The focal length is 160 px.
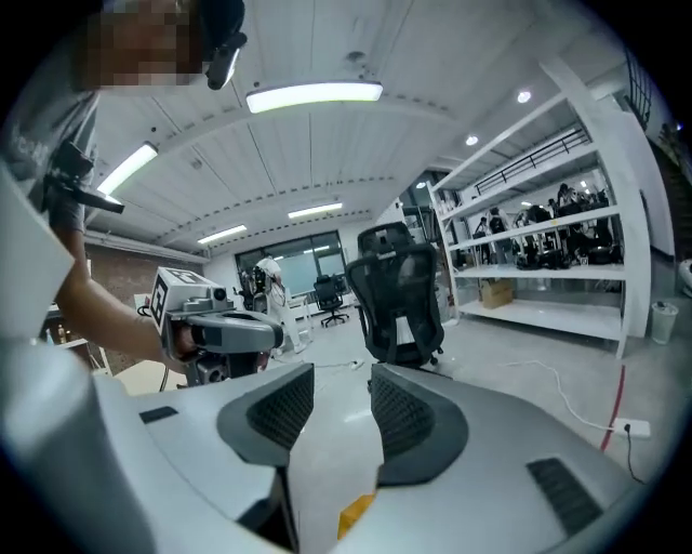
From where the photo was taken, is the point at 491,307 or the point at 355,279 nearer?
the point at 355,279

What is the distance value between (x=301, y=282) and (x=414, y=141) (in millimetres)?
4415

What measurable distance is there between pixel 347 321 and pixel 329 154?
3271mm

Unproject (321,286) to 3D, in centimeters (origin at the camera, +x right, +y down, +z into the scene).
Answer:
(-47.9, 3.9, 398.9)

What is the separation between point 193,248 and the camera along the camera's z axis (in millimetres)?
3904

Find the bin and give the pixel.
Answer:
(354, 510)

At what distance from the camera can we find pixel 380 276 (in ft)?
2.933

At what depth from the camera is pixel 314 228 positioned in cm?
484.9

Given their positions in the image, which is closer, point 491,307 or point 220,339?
point 220,339

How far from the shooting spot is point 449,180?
1.676m

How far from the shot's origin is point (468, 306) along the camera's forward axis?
1990 mm

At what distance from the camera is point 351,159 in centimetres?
250.1

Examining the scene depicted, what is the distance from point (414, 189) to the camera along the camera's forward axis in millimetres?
5905

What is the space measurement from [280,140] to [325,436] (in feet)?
10.419

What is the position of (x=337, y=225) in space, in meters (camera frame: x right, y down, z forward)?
(-0.102, -1.842, 4.919)

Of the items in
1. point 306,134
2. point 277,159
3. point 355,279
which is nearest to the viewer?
point 355,279

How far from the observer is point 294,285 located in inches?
190.66

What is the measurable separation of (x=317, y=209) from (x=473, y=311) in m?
3.471
